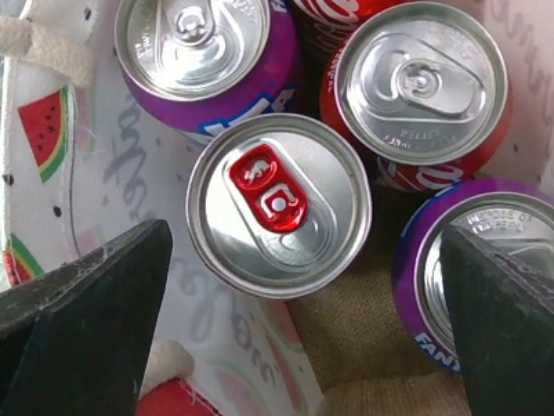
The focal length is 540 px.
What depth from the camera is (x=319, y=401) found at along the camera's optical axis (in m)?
0.250

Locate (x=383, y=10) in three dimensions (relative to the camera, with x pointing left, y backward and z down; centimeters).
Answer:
(-3.8, -18.4, -7.0)

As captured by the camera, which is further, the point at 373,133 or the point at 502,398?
the point at 373,133

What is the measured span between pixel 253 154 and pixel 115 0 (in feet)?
0.280

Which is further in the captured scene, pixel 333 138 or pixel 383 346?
pixel 383 346

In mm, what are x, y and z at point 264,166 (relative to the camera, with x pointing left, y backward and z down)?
(3, -152, -12)

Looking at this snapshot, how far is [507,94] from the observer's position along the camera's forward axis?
16.8cm

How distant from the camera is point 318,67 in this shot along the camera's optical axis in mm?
223

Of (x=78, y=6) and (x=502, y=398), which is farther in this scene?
(x=78, y=6)

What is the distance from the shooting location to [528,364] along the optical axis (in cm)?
6.3

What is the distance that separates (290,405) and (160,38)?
0.465 feet

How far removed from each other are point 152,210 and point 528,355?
0.610ft

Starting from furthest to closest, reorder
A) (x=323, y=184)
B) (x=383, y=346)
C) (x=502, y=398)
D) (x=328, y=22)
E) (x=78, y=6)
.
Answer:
(x=383, y=346) > (x=328, y=22) > (x=78, y=6) > (x=323, y=184) > (x=502, y=398)

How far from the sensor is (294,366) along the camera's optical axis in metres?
0.249

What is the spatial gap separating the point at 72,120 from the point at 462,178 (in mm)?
131

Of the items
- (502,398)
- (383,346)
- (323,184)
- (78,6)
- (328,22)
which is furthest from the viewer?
(383,346)

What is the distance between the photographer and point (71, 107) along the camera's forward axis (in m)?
0.181

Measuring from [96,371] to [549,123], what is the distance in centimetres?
17.5

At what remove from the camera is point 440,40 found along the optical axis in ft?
0.548

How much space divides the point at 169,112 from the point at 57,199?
4.6cm

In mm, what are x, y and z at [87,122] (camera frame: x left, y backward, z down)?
(65, -189, -30)

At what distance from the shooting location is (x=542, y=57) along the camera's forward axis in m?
0.181

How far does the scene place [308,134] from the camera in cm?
15.2
